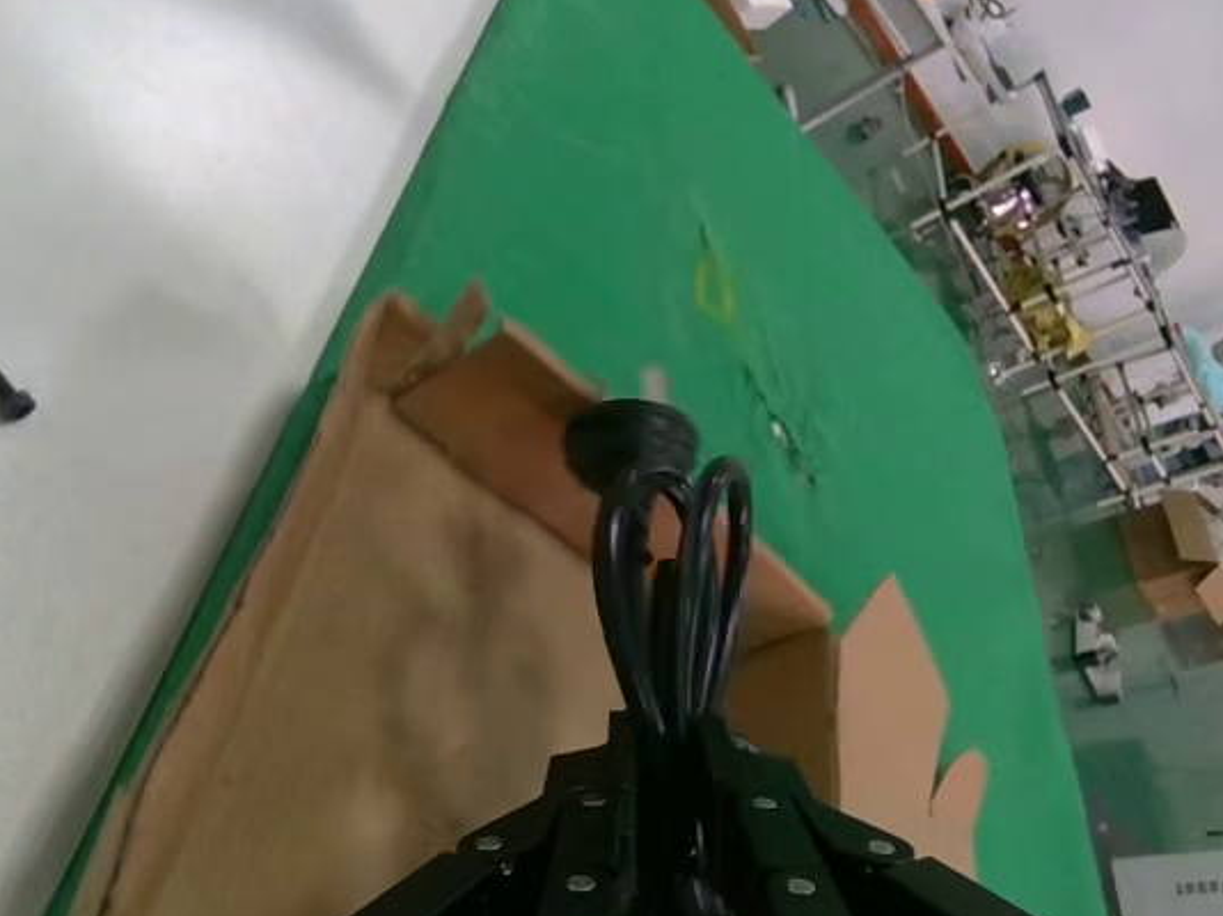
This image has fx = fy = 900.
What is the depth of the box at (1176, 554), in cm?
463.8
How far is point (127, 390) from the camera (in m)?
0.223
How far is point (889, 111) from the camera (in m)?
4.649
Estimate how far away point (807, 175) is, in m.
0.682
